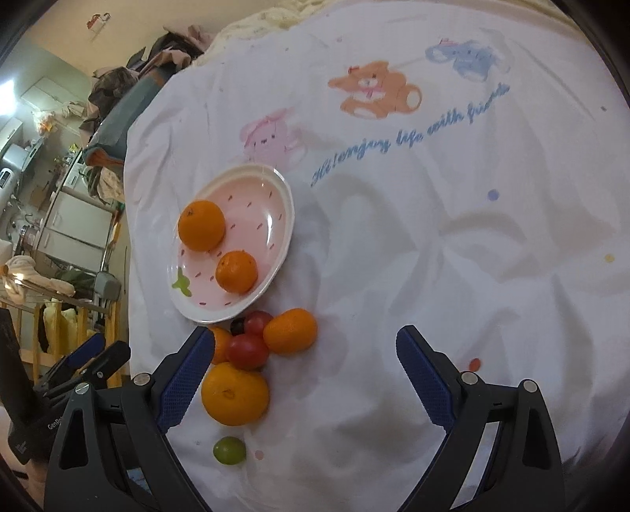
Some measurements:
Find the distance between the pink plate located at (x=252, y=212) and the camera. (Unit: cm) 28.8
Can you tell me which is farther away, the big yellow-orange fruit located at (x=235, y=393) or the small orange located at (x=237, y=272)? small orange
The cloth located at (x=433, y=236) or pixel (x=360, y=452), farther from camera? cloth located at (x=433, y=236)
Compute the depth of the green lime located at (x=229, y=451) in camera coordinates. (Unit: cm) 16.9
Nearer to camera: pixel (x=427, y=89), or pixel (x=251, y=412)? pixel (x=251, y=412)
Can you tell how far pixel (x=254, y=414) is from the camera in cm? 17.6
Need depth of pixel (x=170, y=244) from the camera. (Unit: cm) 32.6
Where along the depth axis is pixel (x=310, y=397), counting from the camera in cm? 17.7
